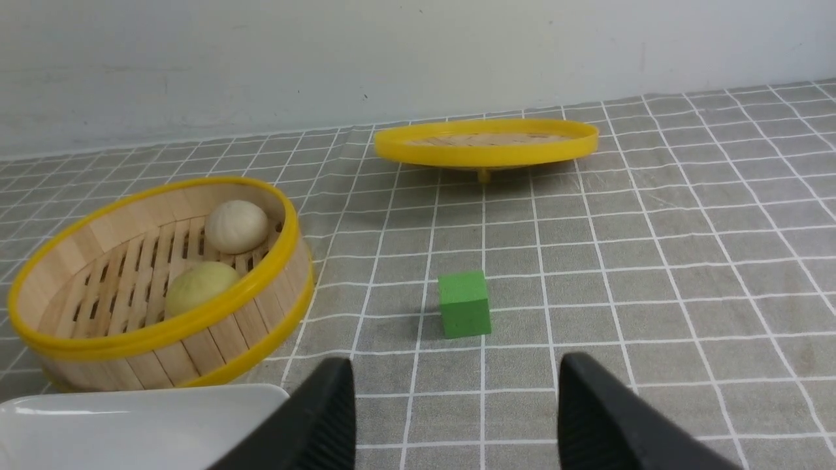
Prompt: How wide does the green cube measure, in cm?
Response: 3.4 centimeters

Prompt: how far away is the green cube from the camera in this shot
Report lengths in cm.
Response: 42.7 centimeters

